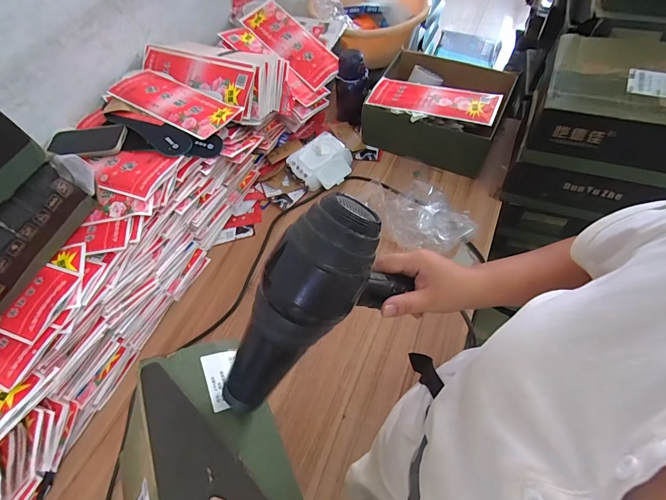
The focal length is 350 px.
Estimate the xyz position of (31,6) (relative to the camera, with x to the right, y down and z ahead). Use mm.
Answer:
(-538, -433, 625)

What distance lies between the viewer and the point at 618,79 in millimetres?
659

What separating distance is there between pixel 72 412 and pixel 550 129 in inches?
39.21

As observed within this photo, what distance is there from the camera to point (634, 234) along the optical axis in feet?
0.890

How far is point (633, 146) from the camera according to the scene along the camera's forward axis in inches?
24.36

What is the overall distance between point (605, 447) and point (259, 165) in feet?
2.846

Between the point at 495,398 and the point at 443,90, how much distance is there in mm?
814

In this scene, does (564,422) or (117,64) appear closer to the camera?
(564,422)

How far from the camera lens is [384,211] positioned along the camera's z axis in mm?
747

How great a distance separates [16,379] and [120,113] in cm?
52.3

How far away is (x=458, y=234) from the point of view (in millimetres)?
775

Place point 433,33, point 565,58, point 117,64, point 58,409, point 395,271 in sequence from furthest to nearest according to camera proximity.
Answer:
point 433,33, point 117,64, point 565,58, point 58,409, point 395,271

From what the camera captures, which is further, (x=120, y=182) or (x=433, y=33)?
(x=433, y=33)

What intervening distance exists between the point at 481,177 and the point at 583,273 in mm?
610

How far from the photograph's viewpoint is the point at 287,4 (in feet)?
4.244

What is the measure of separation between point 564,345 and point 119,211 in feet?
2.228

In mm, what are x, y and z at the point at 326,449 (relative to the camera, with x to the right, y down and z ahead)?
(-11, 346, 610)

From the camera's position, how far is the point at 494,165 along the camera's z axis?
90.7 centimetres

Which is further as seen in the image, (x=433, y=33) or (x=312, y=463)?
(x=433, y=33)

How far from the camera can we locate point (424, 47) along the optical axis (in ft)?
7.131

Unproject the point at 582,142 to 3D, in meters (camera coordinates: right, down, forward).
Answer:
(0.460, -0.198, 0.649)

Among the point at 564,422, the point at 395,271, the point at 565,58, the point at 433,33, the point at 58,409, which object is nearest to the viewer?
the point at 564,422

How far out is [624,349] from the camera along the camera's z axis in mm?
204
